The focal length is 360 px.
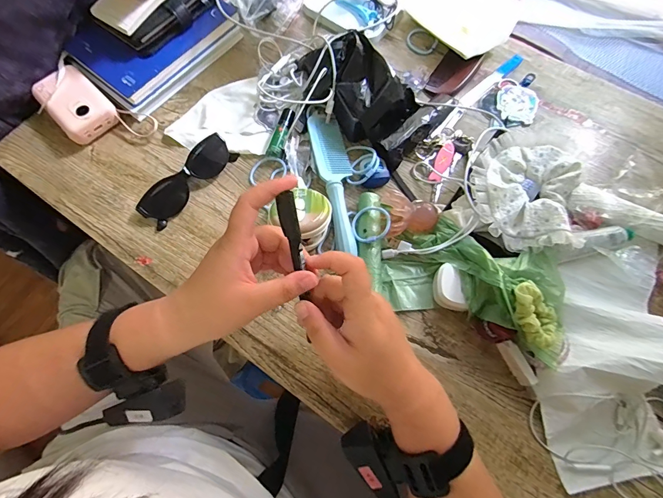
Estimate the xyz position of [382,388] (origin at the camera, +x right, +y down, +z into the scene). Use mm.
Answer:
(40, 112, 291)

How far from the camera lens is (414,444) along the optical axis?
29.6 cm

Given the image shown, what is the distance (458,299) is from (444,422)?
0.138m

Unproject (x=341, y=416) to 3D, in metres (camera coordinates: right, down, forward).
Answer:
(0.010, 0.174, 0.375)

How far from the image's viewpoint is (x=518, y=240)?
408 millimetres

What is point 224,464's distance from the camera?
37.1 centimetres

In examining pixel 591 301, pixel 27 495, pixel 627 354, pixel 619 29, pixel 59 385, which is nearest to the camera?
pixel 27 495

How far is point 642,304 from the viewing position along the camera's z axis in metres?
0.421

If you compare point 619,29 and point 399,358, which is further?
point 619,29

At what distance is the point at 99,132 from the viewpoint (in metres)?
0.471

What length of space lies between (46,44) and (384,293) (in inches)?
21.21

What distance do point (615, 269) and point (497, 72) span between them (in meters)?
0.307

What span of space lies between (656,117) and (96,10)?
76.7cm

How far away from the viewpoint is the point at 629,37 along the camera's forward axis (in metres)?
0.804

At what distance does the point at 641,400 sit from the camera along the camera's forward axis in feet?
1.270

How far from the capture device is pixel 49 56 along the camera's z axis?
18.12 inches

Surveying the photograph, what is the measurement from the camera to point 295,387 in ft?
1.253

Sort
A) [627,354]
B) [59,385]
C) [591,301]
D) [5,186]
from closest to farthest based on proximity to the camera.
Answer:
[59,385], [627,354], [591,301], [5,186]

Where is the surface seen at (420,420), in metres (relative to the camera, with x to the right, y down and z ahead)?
(0.070, 0.136, 0.290)

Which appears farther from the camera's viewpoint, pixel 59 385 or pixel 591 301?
pixel 591 301

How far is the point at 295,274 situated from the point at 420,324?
187 millimetres

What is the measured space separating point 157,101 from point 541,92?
1.786ft

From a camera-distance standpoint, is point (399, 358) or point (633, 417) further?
point (633, 417)
